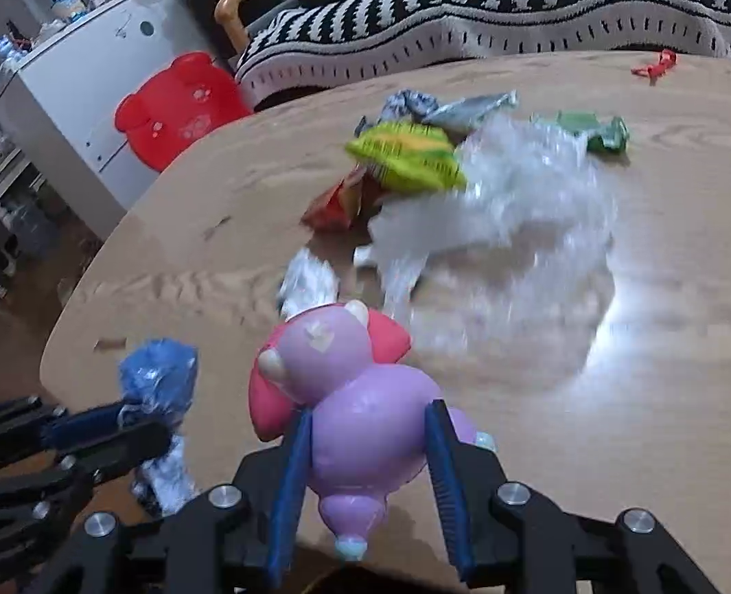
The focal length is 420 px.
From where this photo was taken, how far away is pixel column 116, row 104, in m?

~1.109 m

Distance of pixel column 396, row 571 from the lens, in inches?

~6.7 in

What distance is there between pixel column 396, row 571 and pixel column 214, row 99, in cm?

~114.5 cm

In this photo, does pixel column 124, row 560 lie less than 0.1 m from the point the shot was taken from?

yes

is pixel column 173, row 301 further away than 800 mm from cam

no

